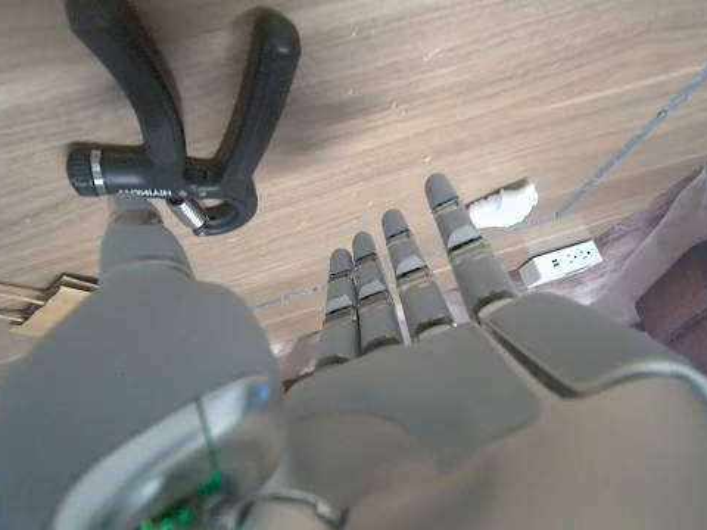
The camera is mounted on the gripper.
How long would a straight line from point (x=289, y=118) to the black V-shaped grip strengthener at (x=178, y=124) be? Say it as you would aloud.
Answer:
six centimetres
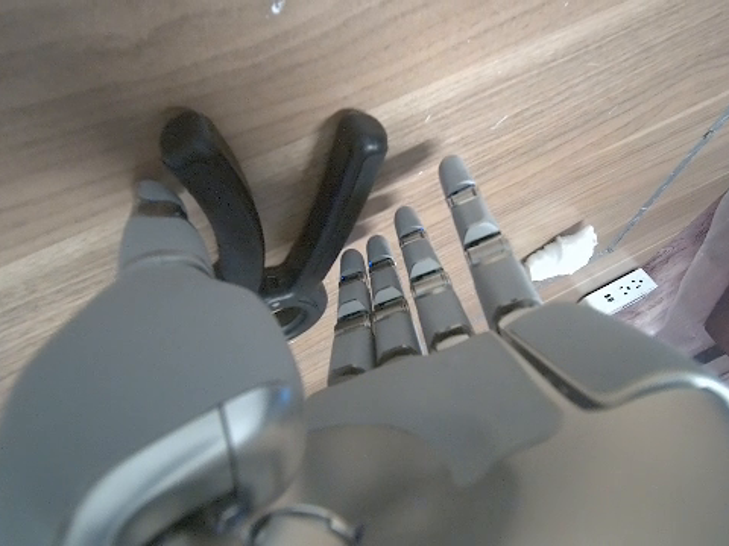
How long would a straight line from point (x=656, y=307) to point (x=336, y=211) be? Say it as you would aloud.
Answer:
eighty-five centimetres
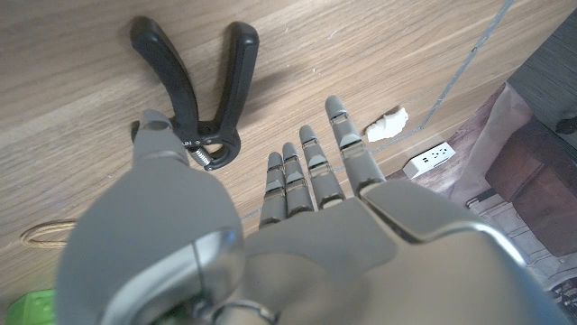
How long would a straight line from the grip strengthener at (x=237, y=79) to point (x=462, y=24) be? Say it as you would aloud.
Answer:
thirty centimetres
